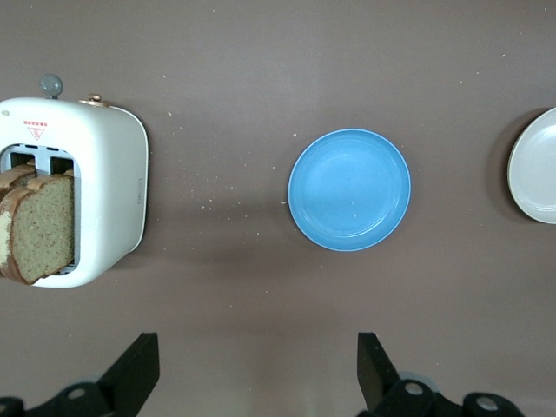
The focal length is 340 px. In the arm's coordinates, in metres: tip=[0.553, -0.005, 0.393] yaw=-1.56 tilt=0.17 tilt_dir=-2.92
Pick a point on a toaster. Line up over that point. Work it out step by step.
Toaster: at (104, 200)
Where the gripper would land: (265, 188)
Error right in the image ≈ -0.189 m
Error up in the image ≈ 0.020 m (measured parallel to the ground, though from here the point appears below the landing spot)
Image right, in the arm's axes = (cos(yaw), sin(yaw)) = (cos(-1.56), sin(-1.56)) = (0.011, -1.000)
Image up, in the arm's axes = (-sin(yaw), cos(yaw)) = (1.000, 0.011)
Move = error right * image right + error up * image up = -0.189 * (0.011, -1.000) + 0.020 * (1.000, 0.011) = (0.018, 0.189) m
New position = tip + move = (0.553, -0.005) + (0.018, 0.189) = (0.571, 0.184) m
Length of the move = sqrt(0.018^2 + 0.189^2) = 0.190 m
Lined up to begin with (within 0.02 m)? 0.190 >= 0.02, so no
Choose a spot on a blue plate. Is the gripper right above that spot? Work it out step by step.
Blue plate: at (349, 201)
Where the gripper would land: (265, 188)
Error right in the image ≈ 0.139 m
Error up in the image ≈ -0.025 m
Image right, in the arm's axes = (cos(yaw), sin(yaw)) = (cos(-1.56), sin(-1.56)) = (0.011, -1.000)
Image up, in the arm's axes = (-sin(yaw), cos(yaw)) = (1.000, 0.011)
Move = error right * image right + error up * image up = 0.139 * (0.011, -1.000) + (-0.025) * (1.000, 0.011) = (-0.023, -0.139) m
New position = tip + move = (0.553, -0.005) + (-0.023, -0.139) = (0.530, -0.144) m
Length of the move = sqrt((-0.023)^2 + (-0.139)^2) = 0.141 m
Lined up (within 0.02 m)? 0.141 >= 0.02, so no
